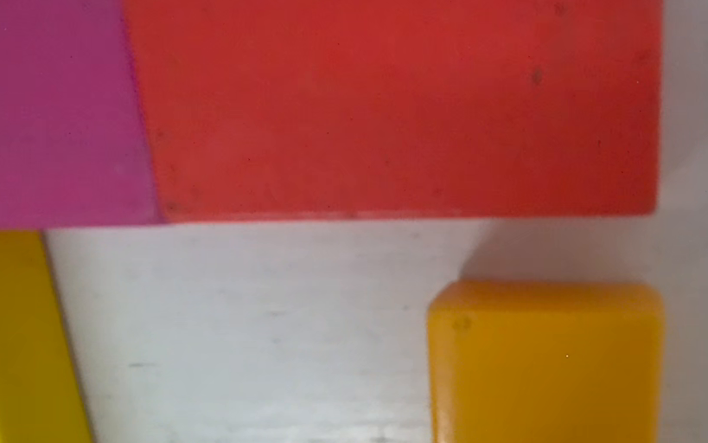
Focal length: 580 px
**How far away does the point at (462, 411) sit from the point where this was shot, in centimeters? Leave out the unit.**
7

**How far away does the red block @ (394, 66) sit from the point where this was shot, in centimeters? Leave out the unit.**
7

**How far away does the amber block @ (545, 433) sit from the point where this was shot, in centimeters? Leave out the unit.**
7

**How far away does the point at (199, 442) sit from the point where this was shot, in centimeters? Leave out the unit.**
10

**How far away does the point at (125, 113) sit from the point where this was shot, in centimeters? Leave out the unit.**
8

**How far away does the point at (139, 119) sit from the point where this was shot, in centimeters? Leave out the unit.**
8

